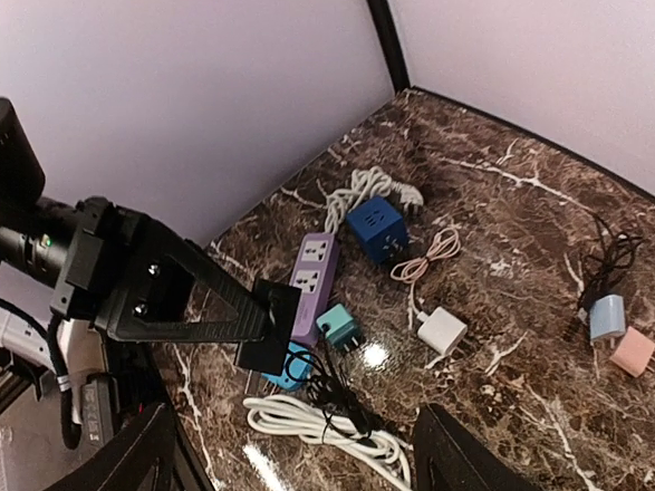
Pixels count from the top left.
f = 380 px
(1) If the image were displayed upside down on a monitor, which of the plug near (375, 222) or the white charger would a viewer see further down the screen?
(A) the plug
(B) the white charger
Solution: (A) the plug
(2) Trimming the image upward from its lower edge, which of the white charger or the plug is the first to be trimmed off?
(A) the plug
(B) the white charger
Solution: (B) the white charger
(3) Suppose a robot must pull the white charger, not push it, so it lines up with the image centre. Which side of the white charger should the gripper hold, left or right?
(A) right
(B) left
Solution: (B) left
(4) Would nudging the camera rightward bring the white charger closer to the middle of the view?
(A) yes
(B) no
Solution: (A) yes
